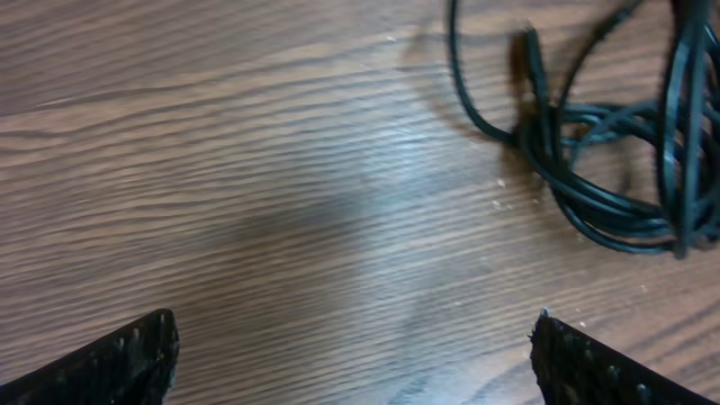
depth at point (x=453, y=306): 17.3 centimeters
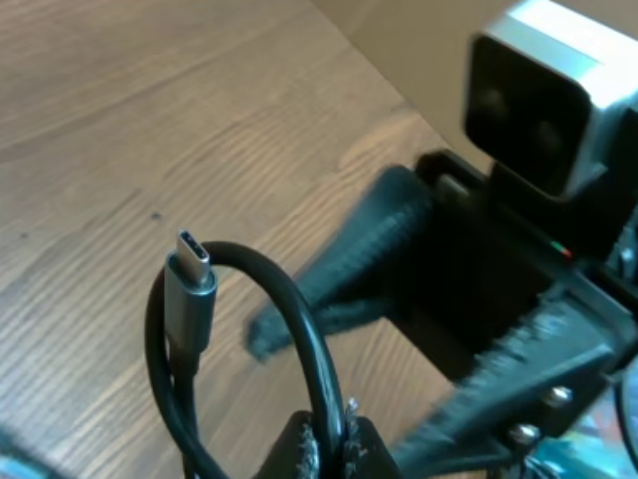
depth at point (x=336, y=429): 8.4 centimeters
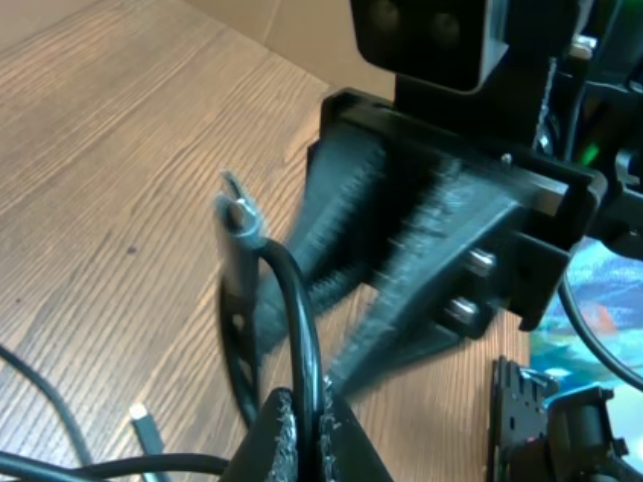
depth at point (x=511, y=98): 15.5 centimeters
